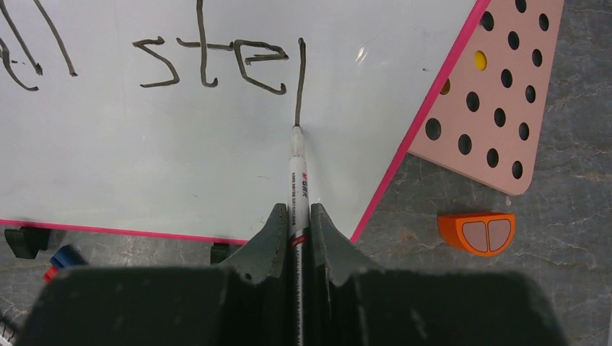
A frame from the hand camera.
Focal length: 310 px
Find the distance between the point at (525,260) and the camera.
Roughly 13.3 in
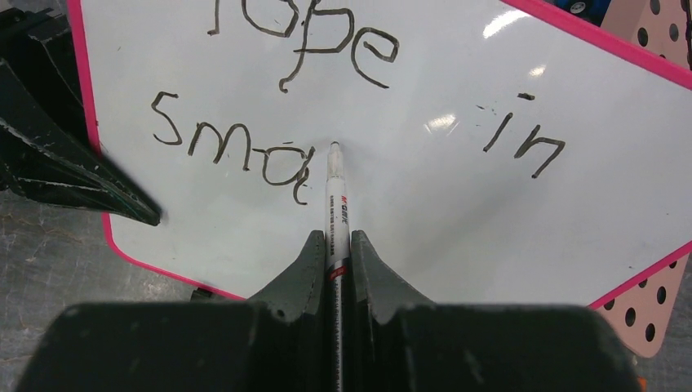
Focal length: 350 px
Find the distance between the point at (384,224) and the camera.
Roughly 8.8 in
